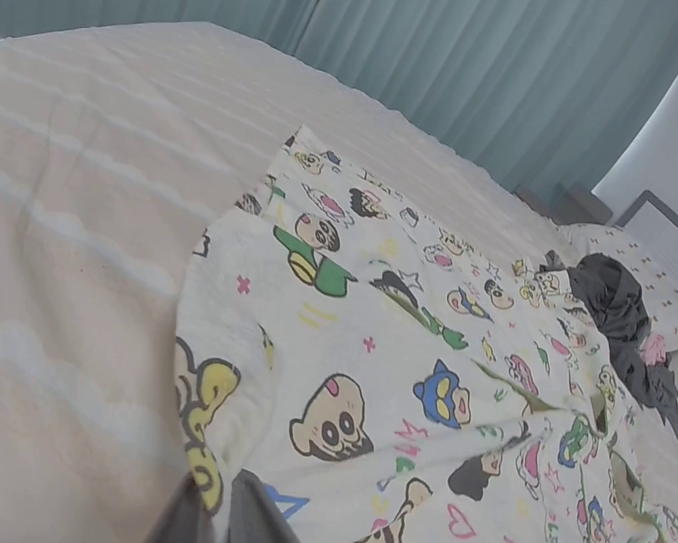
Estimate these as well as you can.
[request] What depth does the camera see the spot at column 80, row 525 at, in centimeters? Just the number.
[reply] 6.9
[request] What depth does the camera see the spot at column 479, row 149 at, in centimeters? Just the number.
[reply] 163.7
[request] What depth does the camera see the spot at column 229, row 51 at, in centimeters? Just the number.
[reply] 72.9
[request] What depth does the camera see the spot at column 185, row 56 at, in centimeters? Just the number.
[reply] 53.1
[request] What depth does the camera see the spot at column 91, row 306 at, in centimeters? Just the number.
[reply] 12.3
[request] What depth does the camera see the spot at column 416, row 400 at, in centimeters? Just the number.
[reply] 18.3
